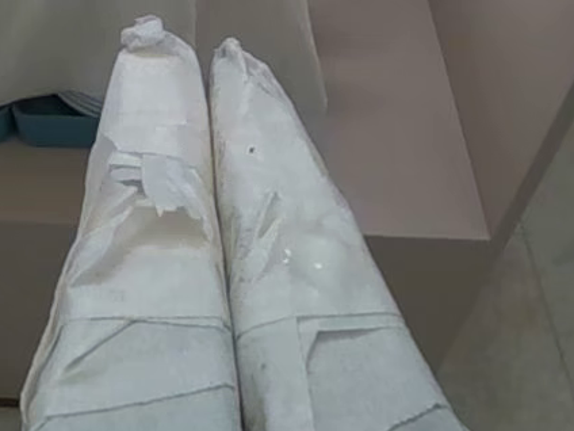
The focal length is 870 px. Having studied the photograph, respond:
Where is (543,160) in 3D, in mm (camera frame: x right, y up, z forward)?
(193, 44, 721)

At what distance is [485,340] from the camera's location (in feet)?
4.03

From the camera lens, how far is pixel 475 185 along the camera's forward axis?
845mm

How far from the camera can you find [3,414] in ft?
3.48

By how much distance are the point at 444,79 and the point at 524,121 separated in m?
0.20

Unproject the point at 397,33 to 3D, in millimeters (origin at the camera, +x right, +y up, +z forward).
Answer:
(114, 196, 958)

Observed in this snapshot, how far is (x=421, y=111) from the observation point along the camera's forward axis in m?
0.89

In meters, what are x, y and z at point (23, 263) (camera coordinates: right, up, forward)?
(-0.250, -0.047, 0.812)

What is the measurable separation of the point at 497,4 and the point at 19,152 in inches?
17.63

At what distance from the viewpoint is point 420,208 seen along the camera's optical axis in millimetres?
825

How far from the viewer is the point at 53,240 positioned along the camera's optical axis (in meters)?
0.78

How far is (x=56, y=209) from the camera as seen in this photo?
30.42 inches

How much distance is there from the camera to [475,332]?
4.043 feet

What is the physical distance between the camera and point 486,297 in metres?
1.26
